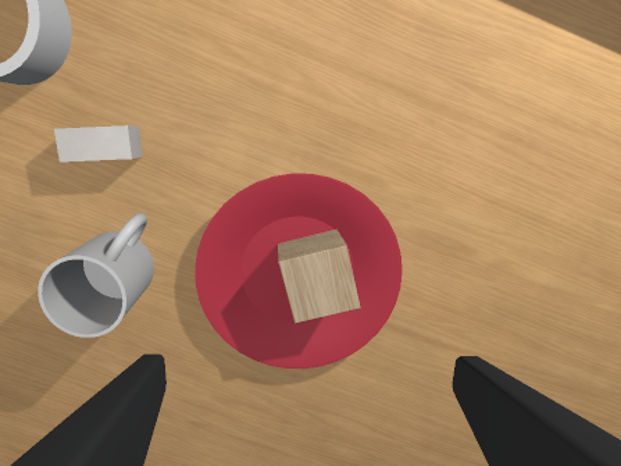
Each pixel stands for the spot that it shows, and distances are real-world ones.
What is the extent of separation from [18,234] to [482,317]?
0.449 meters

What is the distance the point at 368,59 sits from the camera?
0.352 m

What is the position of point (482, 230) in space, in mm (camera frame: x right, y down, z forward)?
(155, -2, 398)

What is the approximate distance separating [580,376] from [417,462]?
0.187 metres

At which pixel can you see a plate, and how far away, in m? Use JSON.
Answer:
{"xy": [256, 281], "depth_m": 0.386}

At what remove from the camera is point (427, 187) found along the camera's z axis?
383 millimetres

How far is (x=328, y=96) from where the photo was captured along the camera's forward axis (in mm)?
356

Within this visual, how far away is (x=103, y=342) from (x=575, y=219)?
46.3 cm

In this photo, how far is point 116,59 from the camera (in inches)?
13.06

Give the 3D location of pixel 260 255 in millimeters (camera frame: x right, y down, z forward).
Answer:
(-48, 21, 380)

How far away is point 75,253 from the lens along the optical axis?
0.972ft

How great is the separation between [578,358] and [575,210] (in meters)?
0.152

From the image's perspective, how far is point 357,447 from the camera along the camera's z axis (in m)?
0.445

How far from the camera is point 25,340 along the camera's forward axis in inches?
15.09

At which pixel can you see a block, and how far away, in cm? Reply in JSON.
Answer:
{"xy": [317, 276], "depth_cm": 33.1}

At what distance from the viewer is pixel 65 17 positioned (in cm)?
31.4

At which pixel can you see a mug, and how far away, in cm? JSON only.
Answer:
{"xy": [90, 288], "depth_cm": 36.8}
